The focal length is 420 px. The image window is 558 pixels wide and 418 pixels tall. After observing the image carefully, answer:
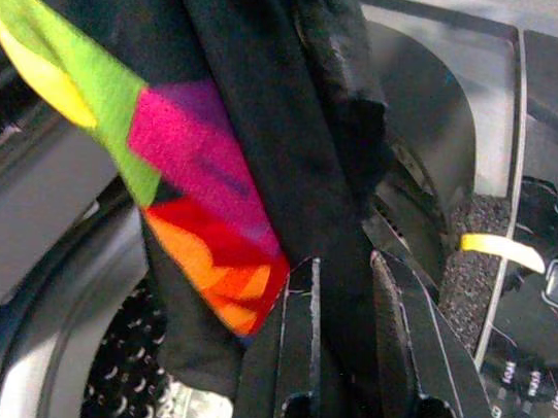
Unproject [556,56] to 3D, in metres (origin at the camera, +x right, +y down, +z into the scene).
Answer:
(0.141, -0.078, 0.210)

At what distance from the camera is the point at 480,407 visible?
63mm

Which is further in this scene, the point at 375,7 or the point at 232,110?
the point at 375,7

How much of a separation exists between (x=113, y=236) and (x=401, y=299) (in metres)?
0.342

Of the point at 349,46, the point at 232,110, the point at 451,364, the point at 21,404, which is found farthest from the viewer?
the point at 21,404

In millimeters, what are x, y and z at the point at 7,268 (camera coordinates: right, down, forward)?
(-174, 38, 273)

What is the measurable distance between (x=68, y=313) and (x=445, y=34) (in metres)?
0.349

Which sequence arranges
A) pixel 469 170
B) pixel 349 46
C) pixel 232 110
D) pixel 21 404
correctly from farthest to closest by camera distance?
pixel 21 404, pixel 469 170, pixel 349 46, pixel 232 110

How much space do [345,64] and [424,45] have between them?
14.4cm

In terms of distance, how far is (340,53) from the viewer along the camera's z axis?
0.135 metres

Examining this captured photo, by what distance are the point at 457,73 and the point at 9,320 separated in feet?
1.153

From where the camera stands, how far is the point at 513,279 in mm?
144

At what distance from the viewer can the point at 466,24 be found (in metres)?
0.244

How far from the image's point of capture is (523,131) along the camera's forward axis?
18.5 centimetres

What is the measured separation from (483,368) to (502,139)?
0.355 ft

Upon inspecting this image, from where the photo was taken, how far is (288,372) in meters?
0.069

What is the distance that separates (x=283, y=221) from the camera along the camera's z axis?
126mm

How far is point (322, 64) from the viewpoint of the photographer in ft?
0.438

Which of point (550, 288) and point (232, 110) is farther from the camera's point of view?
point (550, 288)

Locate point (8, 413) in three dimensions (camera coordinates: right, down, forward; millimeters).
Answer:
(-190, 144, 298)

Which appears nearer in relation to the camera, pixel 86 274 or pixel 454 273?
pixel 454 273

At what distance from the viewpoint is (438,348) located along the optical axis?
72mm
